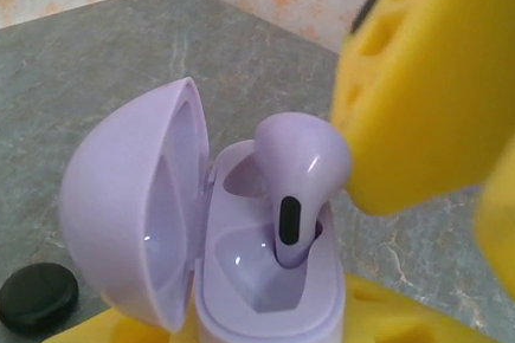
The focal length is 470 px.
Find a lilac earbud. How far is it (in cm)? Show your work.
Pixel: (301, 169)
Edge pixels: (270, 194), (347, 177)
Size in pixels = sqrt((347 - 270)^2 + (194 - 177)^2) = 79 px
True size ≈ 1.2 cm
Distance from the camera = focal length * true size / size in pixels = 470 * 1.2 / 79 = 7.1 cm
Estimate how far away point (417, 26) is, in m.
0.078
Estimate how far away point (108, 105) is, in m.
0.506
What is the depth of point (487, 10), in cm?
8.3
